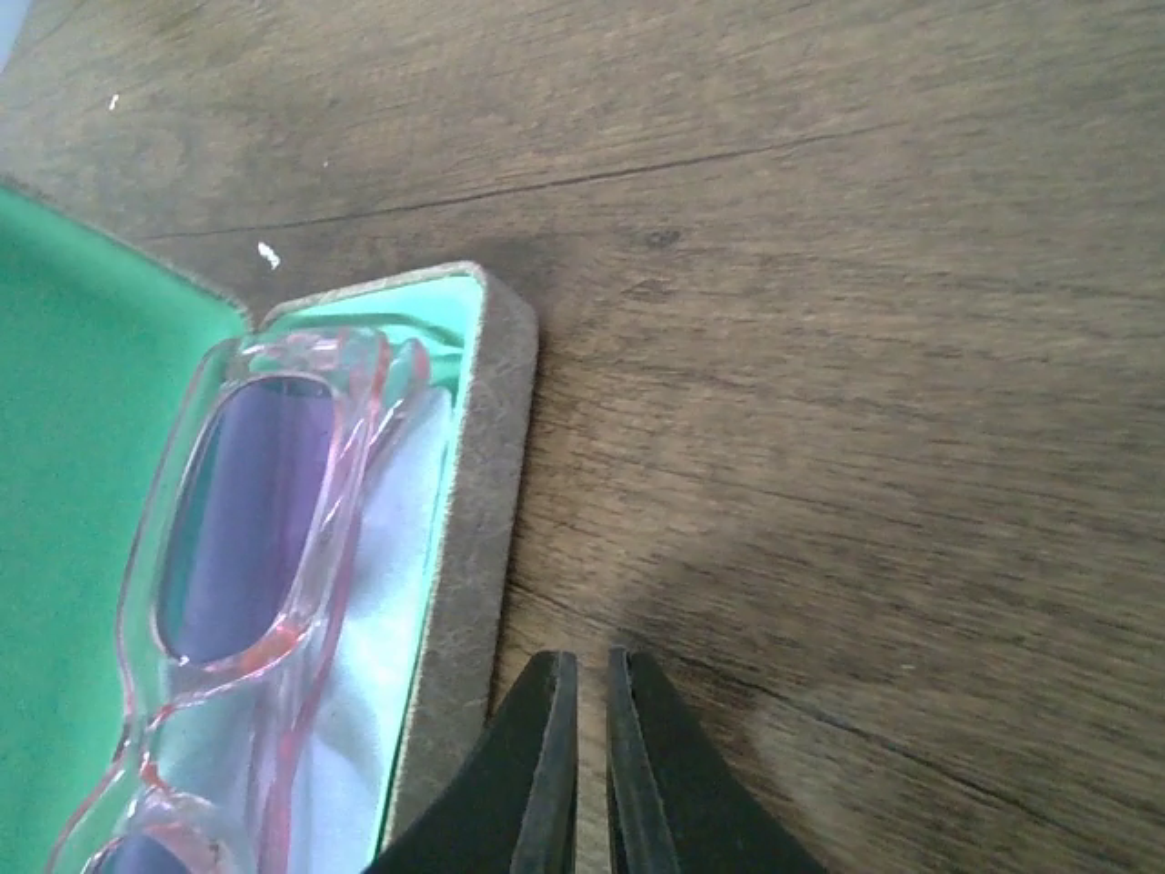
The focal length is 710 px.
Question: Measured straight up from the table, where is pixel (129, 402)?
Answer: 0.038 metres.

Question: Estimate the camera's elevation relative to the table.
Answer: 0.093 metres.

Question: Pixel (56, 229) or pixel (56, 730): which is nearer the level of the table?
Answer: Pixel (56, 730).

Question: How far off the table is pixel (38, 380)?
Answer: 0.052 metres.

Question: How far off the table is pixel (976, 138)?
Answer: 0.000 metres.

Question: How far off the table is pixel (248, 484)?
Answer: 0.023 metres.

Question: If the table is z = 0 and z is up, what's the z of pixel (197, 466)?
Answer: 0.029 metres.

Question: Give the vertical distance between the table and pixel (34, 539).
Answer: 0.044 metres.

